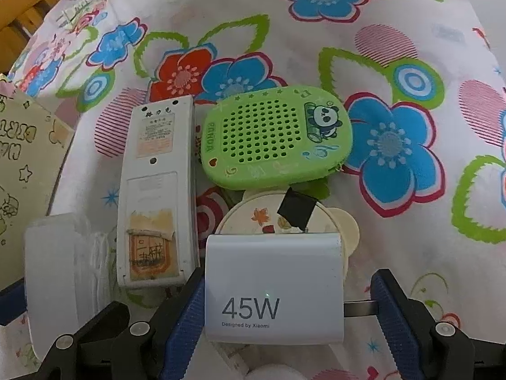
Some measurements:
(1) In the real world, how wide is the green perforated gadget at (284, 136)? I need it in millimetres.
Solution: 91 mm
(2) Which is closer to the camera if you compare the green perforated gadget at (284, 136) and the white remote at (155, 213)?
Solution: The white remote
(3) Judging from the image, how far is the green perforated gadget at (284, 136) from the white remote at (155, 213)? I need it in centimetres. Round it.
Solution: 8 cm
